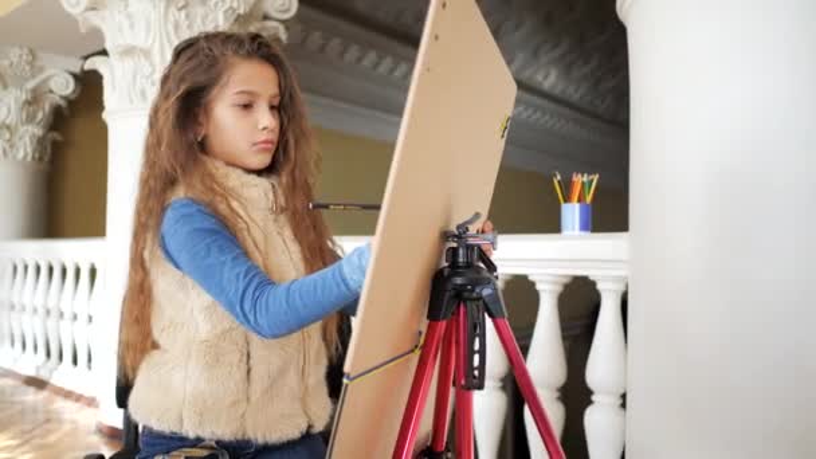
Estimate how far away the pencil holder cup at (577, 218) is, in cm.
162.2
